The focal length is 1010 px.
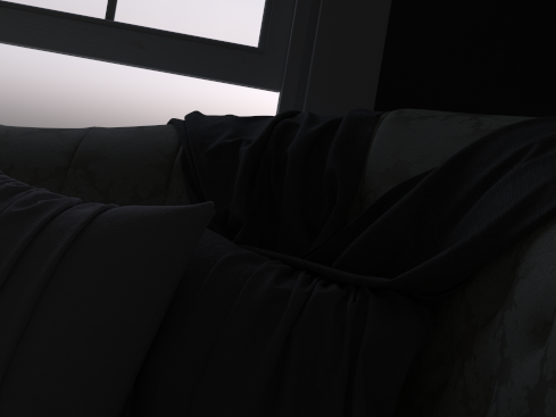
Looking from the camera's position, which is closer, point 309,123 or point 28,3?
point 309,123

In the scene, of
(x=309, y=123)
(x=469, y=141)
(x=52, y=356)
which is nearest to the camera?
(x=52, y=356)

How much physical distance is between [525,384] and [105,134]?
1144 mm

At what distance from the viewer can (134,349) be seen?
5.39ft

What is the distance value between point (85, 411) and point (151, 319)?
18 centimetres

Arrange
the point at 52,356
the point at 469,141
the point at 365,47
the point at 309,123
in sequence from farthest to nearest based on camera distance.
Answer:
the point at 365,47, the point at 309,123, the point at 469,141, the point at 52,356

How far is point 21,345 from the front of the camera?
1.59m

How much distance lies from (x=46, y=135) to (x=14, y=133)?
0.21 ft

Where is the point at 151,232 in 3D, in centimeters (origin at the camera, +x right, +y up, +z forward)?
(-21, -4, 166)

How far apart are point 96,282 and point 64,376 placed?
0.51 ft

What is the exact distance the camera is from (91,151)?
207 centimetres

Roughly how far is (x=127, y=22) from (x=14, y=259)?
115 centimetres

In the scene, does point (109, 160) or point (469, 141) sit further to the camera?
point (109, 160)

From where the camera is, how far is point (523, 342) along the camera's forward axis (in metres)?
1.37

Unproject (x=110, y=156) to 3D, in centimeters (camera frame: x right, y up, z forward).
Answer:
(-34, 11, 206)

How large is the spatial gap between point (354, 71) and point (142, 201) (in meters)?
0.82

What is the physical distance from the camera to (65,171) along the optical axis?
203 cm

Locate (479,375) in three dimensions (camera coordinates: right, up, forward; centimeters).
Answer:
(30, -25, 148)

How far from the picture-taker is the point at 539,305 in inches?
53.6

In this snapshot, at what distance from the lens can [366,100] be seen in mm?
2588

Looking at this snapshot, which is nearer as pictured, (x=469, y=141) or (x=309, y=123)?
(x=469, y=141)

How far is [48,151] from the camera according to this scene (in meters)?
2.07

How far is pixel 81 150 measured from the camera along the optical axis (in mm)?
2072
